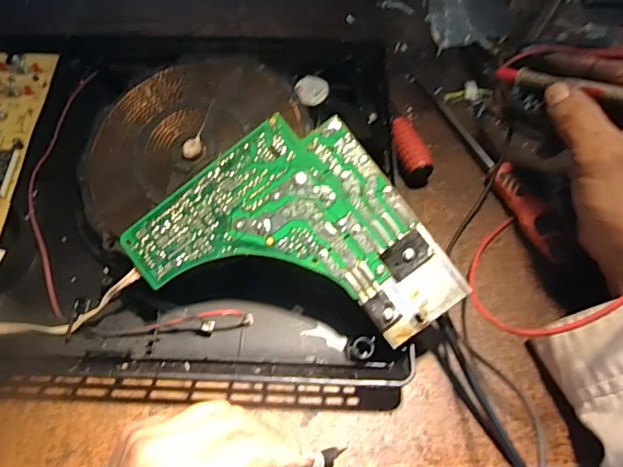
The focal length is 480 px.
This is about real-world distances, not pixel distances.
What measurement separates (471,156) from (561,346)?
6.87 inches

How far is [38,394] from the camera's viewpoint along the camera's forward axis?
0.314 m

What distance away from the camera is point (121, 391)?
1.042ft

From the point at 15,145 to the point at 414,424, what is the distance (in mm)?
368

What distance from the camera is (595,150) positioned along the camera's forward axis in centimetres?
29.4

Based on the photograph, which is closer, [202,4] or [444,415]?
[444,415]

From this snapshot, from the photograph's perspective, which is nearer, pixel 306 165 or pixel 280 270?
pixel 306 165

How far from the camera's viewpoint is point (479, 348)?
0.347m

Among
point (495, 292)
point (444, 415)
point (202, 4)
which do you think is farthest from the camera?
point (202, 4)

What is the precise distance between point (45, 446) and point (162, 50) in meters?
0.337

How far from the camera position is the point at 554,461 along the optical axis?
1.038ft

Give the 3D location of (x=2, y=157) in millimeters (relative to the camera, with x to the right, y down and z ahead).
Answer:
(-243, -60, 363)

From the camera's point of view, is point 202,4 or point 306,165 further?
point 202,4

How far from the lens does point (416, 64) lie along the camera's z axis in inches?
18.30

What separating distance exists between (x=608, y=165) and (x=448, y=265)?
0.107 metres

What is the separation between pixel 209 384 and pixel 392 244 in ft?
0.509

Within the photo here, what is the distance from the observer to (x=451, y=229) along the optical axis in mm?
386

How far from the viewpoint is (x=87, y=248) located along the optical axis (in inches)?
13.96

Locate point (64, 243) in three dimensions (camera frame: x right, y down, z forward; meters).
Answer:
(-0.190, 0.007, 0.358)

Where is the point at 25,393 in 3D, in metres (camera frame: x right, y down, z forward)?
(-0.193, 0.108, 0.313)

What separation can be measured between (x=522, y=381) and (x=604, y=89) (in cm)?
19.7

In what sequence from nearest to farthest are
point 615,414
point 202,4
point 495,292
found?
point 615,414, point 495,292, point 202,4

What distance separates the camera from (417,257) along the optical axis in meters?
0.303
